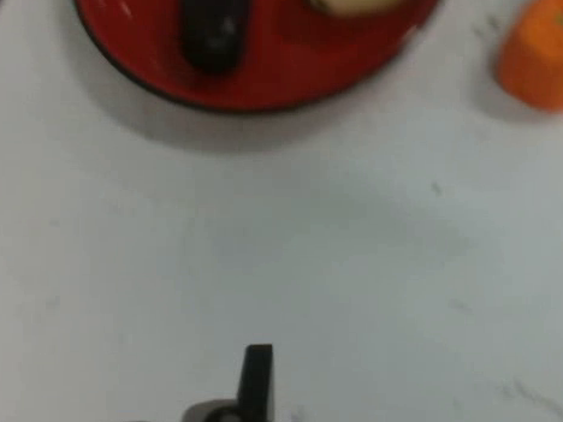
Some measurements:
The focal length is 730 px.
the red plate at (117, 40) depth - 17.3 inches.
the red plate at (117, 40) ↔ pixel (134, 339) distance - 7.0 inches.
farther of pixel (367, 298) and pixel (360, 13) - Pixel (360, 13).
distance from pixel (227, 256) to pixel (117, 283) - 2.5 inches.
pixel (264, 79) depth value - 17.3 inches.
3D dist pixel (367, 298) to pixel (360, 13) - 7.0 inches.
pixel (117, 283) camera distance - 16.0 inches.
